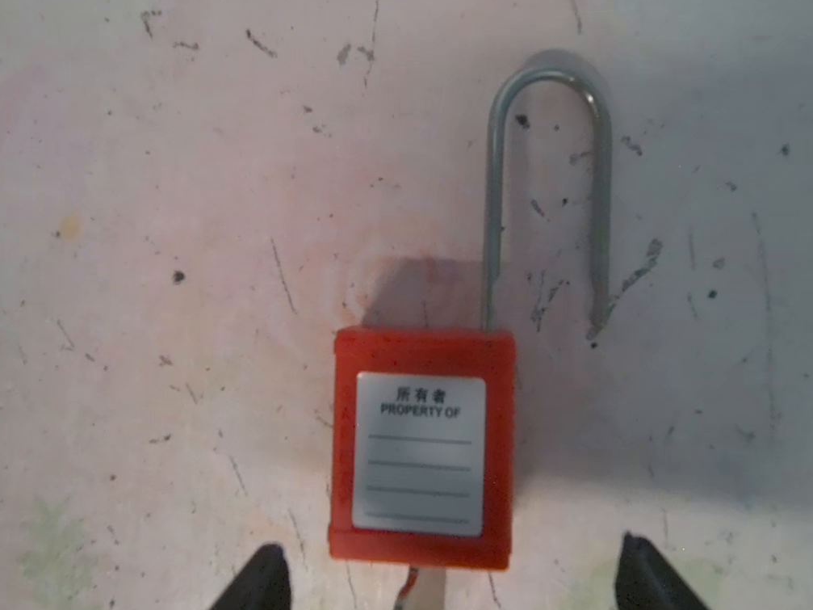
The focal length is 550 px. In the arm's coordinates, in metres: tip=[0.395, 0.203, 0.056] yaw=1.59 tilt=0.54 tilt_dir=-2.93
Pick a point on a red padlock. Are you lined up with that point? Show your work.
Red padlock: pixel (421, 448)
Where the gripper would land: (450, 527)
Offset right in the image: about -0.006 m
Offset up in the image: about 0.014 m
Image right, in the arm's axes = (cos(yaw), sin(yaw)) = (cos(1.59), sin(1.59)) = (-0.019, 1.000)
Image up, in the arm's axes = (-sin(yaw), cos(yaw)) = (-1.000, -0.019)
Move = offset right * image right + offset up * image up = -0.006 * (-0.019, 1.000) + 0.014 * (-1.000, -0.019) = (-0.014, -0.006) m
New position = tip + move = (0.395, 0.203) + (-0.014, -0.006) = (0.381, 0.197) m
Length of the move = sqrt((-0.014)^2 + (-0.006)^2) = 0.015 m
Lined up (within 0.02 m)? 0.015 < 0.02, so yes
